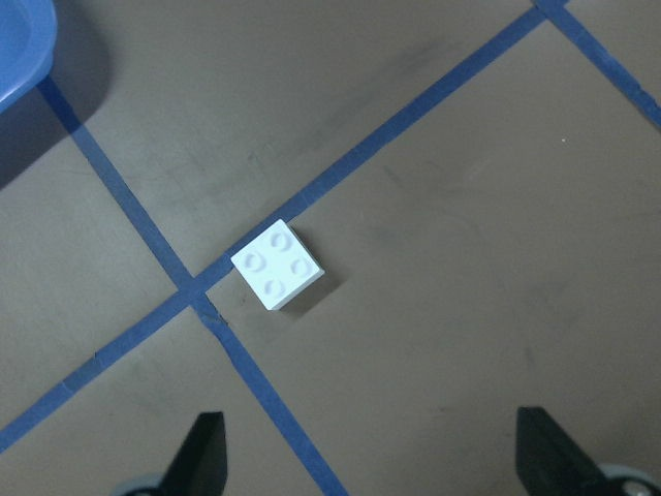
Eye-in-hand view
distance from camera to the blue tray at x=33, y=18 - 24.6cm
the blue tray left/right of gripper - left
